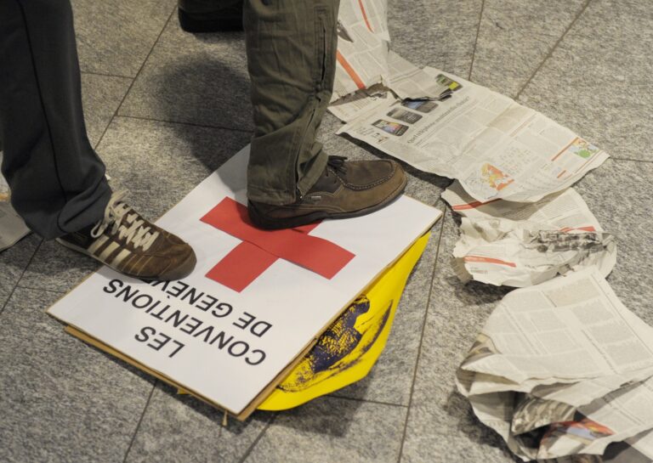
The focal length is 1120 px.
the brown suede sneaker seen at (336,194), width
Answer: around 0.4 feet
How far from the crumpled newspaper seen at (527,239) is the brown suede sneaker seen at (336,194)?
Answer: around 1.1 feet
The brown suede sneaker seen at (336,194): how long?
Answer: around 0.9 feet
